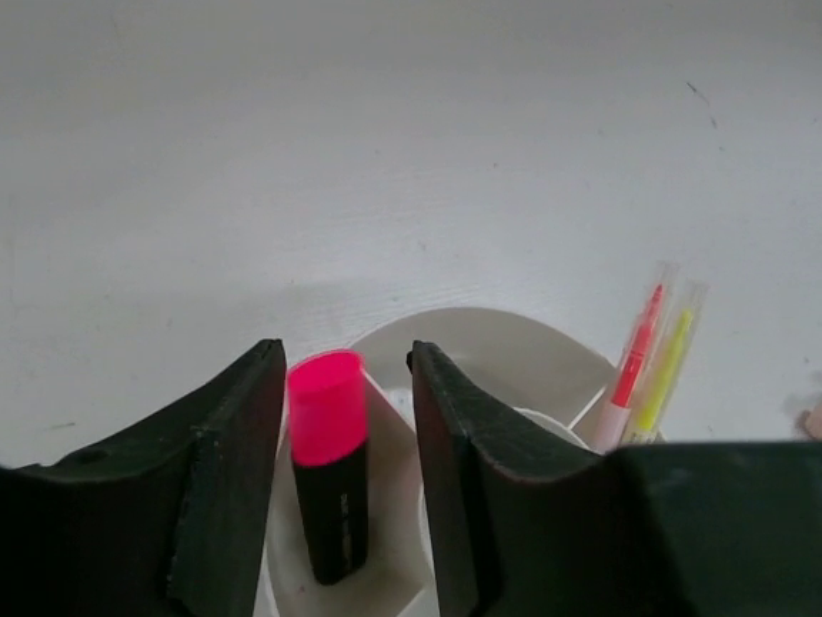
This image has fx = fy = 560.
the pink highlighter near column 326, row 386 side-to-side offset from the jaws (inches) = 0.3 to the left
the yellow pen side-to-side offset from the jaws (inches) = 4.4 to the right
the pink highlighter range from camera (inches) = 6.7
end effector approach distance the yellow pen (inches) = 0.9
